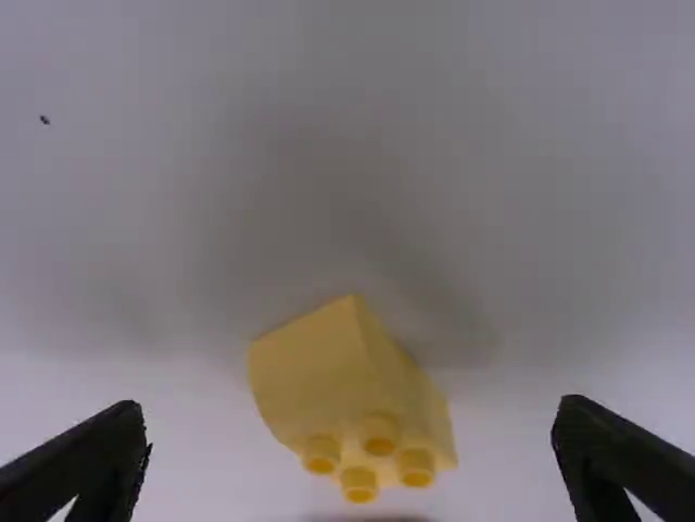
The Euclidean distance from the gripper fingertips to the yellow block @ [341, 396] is 0.8 centimeters.
